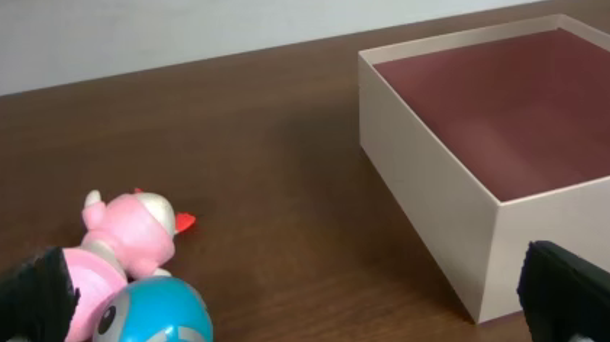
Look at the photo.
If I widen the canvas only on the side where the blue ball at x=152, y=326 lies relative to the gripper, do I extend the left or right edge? Left
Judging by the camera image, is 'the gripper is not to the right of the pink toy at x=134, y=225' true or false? False
